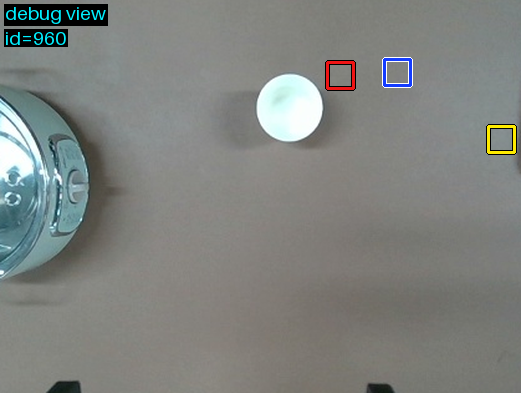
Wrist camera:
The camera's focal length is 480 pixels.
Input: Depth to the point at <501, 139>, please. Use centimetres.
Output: approx. 65.5 centimetres
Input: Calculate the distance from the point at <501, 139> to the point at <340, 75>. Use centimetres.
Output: approx. 23.4 centimetres
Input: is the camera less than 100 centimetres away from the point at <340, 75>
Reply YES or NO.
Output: YES
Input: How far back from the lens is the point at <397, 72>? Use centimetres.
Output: approx. 65.1 centimetres
